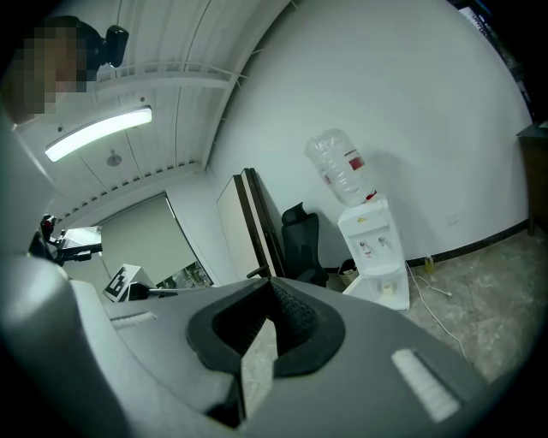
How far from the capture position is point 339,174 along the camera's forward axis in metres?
0.64

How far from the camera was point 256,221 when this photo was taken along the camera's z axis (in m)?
1.50

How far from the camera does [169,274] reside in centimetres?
181.1

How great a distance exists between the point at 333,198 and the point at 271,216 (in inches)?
35.22

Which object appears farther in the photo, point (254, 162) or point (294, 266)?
point (254, 162)

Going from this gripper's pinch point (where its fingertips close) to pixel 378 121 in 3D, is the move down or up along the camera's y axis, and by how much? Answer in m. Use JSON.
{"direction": "up", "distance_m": 0.711}

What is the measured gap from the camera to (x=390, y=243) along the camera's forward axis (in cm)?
54.2

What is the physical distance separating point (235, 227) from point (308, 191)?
1.06 m

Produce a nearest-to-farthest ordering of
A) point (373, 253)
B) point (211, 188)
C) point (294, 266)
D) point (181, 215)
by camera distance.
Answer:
point (373, 253) < point (294, 266) < point (181, 215) < point (211, 188)

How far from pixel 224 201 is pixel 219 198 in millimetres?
241

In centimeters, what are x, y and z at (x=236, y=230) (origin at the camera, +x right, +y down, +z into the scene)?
(-46.9, 20.3, 168.6)

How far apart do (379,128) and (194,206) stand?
277.8cm

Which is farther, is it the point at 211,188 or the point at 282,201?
the point at 211,188

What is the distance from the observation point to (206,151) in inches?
83.91

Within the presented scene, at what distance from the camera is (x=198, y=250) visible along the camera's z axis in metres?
2.09

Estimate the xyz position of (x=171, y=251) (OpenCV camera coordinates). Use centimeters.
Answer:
(-178.6, 63.9, 193.1)

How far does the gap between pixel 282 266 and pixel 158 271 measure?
2130 mm

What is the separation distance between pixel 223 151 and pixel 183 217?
137.4 cm

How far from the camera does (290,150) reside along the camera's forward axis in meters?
1.21

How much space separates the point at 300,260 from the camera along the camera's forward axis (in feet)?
3.70

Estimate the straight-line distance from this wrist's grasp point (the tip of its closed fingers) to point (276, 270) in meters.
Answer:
1.42

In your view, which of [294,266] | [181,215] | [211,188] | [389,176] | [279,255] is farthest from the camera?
[211,188]

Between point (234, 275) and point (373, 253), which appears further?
point (234, 275)

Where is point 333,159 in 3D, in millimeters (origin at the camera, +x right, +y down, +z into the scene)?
(331, -301, 627)

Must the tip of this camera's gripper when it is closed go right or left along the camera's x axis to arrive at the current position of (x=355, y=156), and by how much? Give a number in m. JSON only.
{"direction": "right", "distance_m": 0.453}

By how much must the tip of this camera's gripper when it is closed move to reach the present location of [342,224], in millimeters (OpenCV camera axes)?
(407, -1, 578)

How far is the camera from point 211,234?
228.0cm
